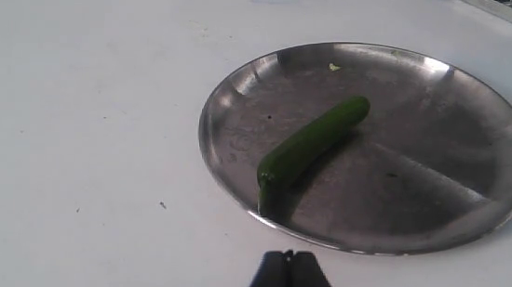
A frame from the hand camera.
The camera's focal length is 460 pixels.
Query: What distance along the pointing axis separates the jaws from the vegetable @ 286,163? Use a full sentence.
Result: The along-axis distance from the fingertips to the vegetable @ 286,163 works out to 17.3 cm.
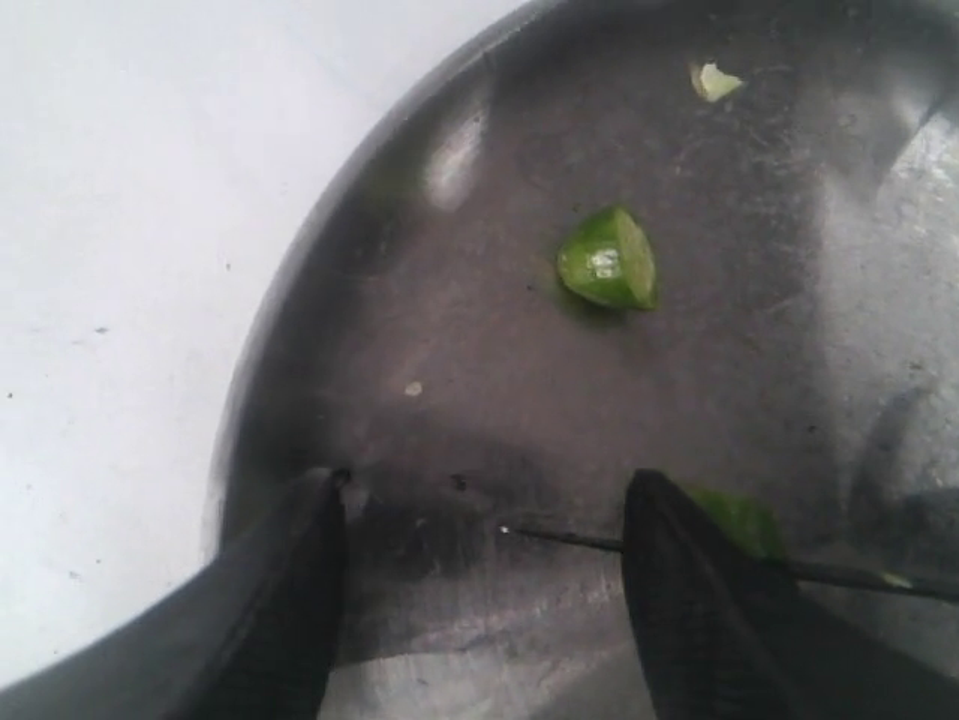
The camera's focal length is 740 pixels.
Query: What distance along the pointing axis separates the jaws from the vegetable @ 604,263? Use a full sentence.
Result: The along-axis distance from the fingertips to the vegetable @ 604,263 works out to 4.4 cm.
